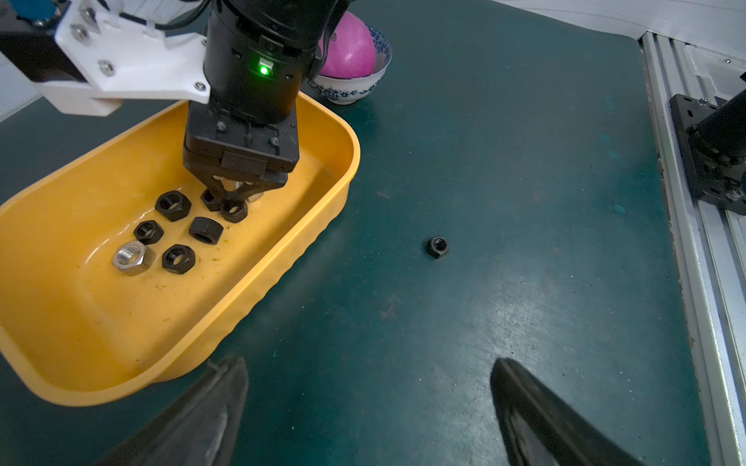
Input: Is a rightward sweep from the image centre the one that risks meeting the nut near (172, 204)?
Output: no
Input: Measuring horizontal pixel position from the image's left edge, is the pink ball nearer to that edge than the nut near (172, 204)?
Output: no
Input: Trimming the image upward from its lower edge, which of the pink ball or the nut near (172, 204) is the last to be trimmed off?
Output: the pink ball
